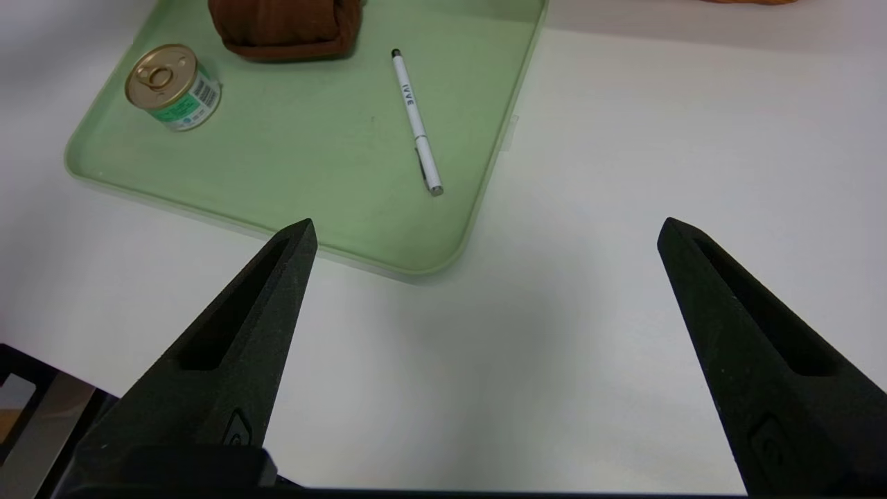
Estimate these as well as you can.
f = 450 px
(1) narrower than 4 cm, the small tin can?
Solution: No.
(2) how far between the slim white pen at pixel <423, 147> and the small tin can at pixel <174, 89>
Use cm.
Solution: About 21.5 cm.
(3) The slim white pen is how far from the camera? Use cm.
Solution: About 32.5 cm.
